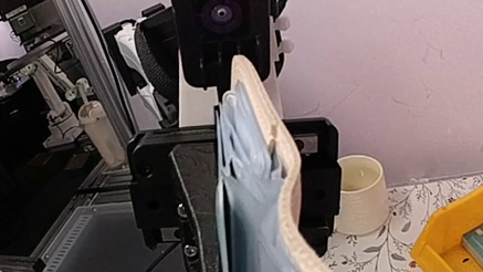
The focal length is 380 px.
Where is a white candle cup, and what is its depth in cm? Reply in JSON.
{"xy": [361, 192], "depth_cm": 49.6}
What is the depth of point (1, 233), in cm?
259.6
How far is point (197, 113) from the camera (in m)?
0.179
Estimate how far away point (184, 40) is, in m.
0.135
